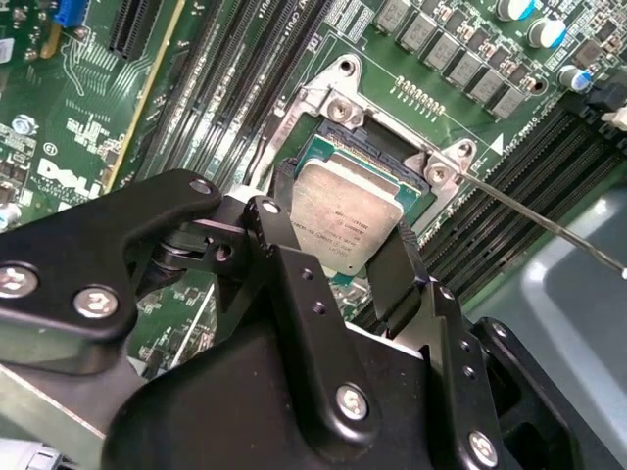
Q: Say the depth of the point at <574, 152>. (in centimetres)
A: 15 cm
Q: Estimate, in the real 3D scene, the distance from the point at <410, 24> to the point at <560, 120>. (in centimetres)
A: 7 cm
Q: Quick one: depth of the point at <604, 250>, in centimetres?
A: 16 cm
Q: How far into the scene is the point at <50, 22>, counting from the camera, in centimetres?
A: 12 cm
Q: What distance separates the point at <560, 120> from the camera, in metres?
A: 0.14 m
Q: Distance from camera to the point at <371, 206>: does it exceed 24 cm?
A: no
